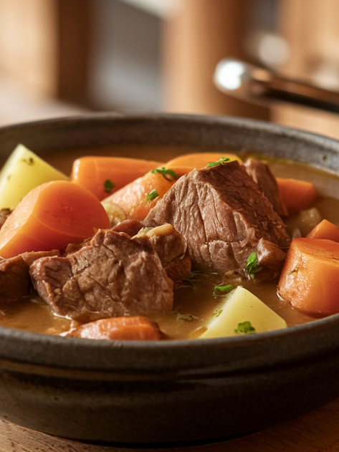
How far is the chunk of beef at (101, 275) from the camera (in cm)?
82.1
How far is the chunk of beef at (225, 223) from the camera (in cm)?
85.1
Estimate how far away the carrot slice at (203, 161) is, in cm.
92.1
